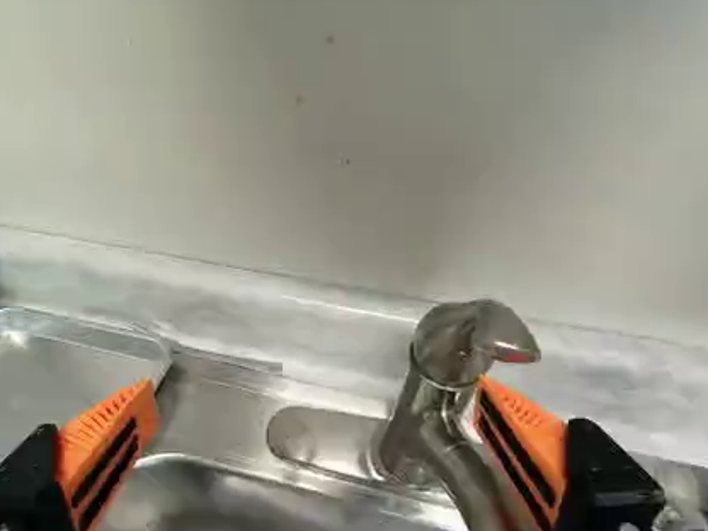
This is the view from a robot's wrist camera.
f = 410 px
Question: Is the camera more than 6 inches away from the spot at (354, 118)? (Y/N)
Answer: Y

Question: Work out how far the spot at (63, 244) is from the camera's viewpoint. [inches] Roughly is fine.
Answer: 16 inches

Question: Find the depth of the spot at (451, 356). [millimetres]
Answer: 231 millimetres

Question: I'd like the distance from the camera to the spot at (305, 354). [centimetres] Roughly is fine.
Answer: 41 centimetres

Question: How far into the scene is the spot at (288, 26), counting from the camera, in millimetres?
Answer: 240 millimetres

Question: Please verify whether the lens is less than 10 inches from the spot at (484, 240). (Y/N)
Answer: N

